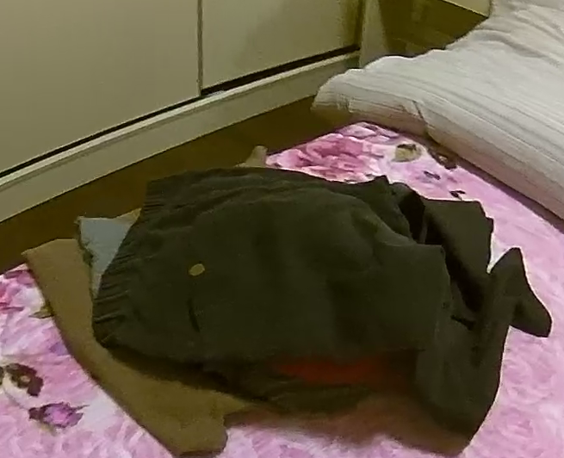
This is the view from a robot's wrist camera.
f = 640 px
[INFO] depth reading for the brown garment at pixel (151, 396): 58.8 centimeters.
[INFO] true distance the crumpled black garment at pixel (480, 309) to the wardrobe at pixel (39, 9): 129.3 centimeters.
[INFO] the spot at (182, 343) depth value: 58.1 centimeters.
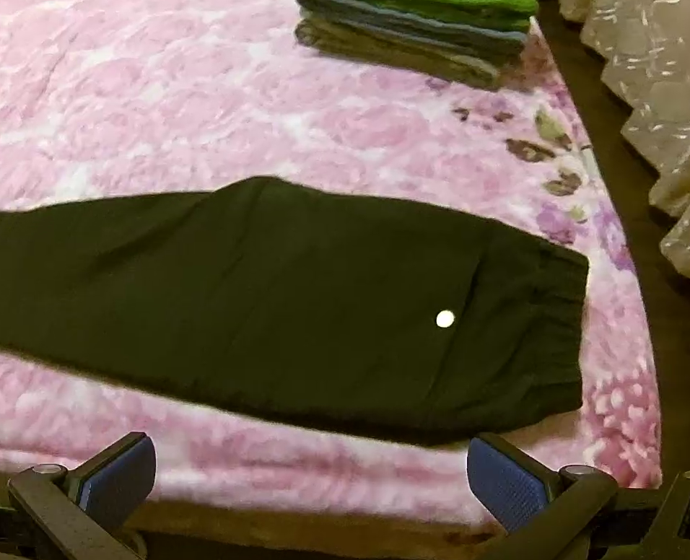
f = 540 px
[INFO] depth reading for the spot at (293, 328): 45.8 centimeters.
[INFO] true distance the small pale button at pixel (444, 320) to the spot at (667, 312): 97.1 centimeters.
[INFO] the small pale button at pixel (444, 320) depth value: 45.5 centimeters.
